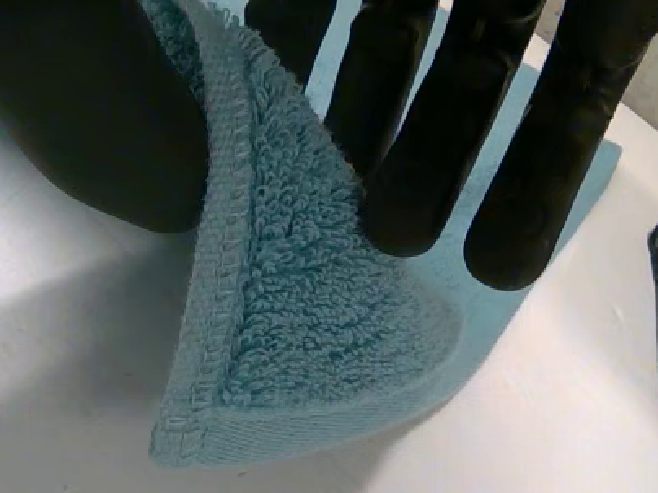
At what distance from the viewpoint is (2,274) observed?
150 millimetres

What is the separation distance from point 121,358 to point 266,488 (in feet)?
0.149

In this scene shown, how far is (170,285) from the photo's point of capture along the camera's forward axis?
0.172 meters

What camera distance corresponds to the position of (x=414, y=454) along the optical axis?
17.4 centimetres

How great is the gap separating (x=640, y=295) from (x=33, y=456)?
28.5cm

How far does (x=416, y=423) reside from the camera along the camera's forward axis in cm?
18.2

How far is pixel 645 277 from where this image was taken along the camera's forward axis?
0.332 meters

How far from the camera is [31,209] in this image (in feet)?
0.549

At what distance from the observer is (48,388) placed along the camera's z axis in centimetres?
13.6

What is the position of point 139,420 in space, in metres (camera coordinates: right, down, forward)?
(-0.042, 0.039, 0.141)

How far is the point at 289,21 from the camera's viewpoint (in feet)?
0.480

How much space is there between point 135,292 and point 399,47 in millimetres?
89

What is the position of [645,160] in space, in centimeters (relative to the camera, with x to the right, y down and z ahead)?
(23.9, -6.5, 49.2)

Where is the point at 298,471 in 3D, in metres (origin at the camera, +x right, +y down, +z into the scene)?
(-0.007, 0.054, 0.153)

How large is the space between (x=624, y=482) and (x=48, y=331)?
18.4 cm

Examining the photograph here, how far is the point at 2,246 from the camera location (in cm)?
15.5

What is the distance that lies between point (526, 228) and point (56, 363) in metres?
0.104

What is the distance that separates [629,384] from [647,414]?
0.042 ft
